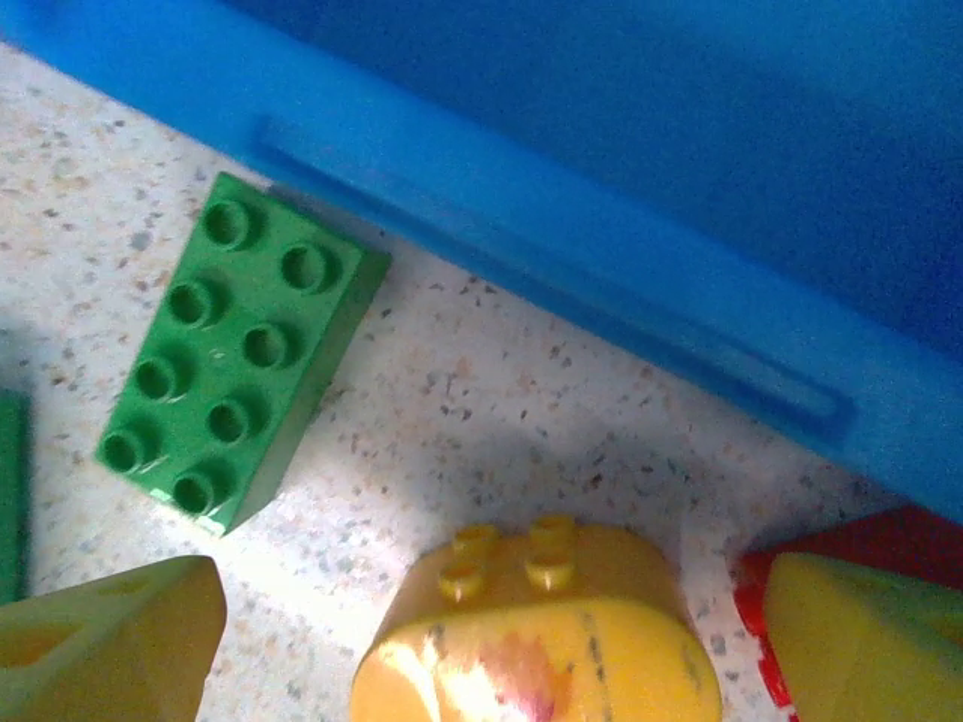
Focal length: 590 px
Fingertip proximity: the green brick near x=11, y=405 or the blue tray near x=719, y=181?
Among the green brick near x=11, y=405 and the blue tray, the end effector's fingertips are closer to the blue tray.

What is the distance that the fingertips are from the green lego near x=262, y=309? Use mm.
The straight-line distance between the gripper tips and the green lego near x=262, y=309 is 64 millimetres.

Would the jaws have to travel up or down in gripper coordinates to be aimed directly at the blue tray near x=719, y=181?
To aim directly at the blue tray near x=719, y=181, the end effector must shift, in its own frame, up.

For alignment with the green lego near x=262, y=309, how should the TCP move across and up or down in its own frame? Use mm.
The in-plane displacement from the gripper axis to the green lego near x=262, y=309 amounts to 42 millimetres left and 34 millimetres up.

